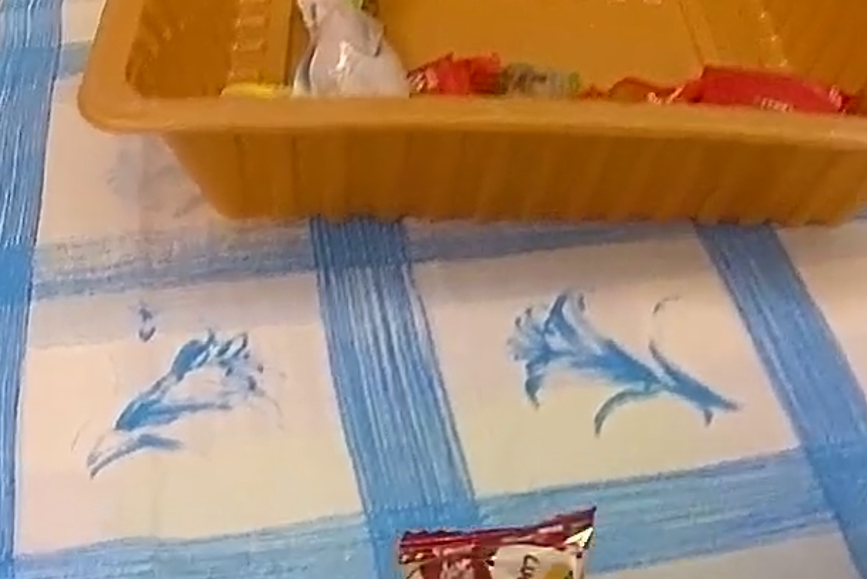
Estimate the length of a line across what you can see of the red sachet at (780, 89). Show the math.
Physical size ≈ 5.4 cm
Endpoints: (694, 82), (847, 96)
Size in pixels = sqrt((847 - 694)^2 + (96 - 82)^2) = 154 px
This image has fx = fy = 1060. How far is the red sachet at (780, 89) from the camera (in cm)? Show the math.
Distance from the camera = focal length * physical size / size in pixels = 1060 * 5.4 / 154 = 37.2 cm
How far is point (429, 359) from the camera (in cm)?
29.5
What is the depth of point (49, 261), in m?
0.30
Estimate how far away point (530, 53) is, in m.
0.39
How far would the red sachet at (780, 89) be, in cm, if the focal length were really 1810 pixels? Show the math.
Distance from the camera = focal length * physical size / size in pixels = 1810 * 5.4 / 154 = 63.5 cm
